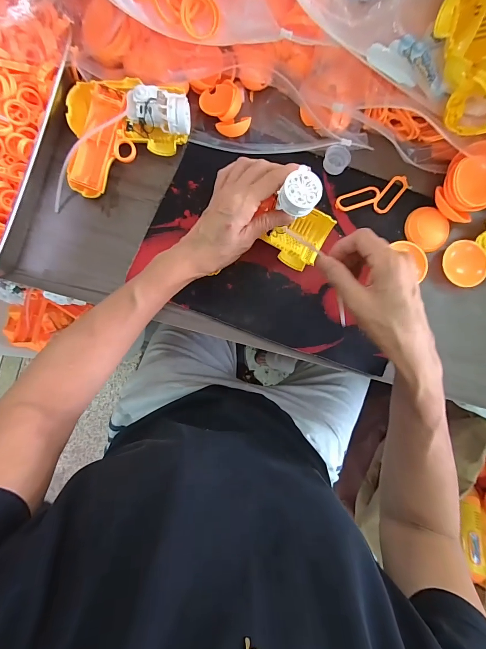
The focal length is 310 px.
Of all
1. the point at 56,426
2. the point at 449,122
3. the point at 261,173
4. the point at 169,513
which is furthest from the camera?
the point at 449,122

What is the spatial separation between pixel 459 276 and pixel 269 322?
0.748 feet

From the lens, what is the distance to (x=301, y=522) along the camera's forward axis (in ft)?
0.758

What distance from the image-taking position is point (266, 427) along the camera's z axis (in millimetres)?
380

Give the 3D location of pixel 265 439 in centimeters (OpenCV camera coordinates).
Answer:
(2.5, 12.7, 34.5)

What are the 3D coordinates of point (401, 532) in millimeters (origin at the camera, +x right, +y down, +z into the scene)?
(156, 205, 306)

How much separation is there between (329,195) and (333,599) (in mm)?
381

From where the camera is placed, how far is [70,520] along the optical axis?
19.4 centimetres

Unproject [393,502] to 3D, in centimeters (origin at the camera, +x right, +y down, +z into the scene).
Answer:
(16.2, 19.1, 33.4)

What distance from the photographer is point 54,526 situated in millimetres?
189

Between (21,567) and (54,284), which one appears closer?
(21,567)

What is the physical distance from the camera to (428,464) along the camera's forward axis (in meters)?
0.284

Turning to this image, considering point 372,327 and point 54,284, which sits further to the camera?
point 54,284

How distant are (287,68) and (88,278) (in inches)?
13.17

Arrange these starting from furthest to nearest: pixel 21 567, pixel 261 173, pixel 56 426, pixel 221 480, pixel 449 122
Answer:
pixel 449 122 → pixel 261 173 → pixel 56 426 → pixel 221 480 → pixel 21 567

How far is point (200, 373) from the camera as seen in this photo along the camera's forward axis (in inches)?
19.75

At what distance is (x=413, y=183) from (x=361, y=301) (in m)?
0.214

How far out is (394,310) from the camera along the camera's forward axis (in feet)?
0.847

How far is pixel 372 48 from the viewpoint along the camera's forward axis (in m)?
0.310

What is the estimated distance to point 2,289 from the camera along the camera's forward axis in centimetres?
55.8

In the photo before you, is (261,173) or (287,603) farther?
(261,173)

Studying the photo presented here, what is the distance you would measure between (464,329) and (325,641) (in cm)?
35.8

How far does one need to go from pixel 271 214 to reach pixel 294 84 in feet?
0.576
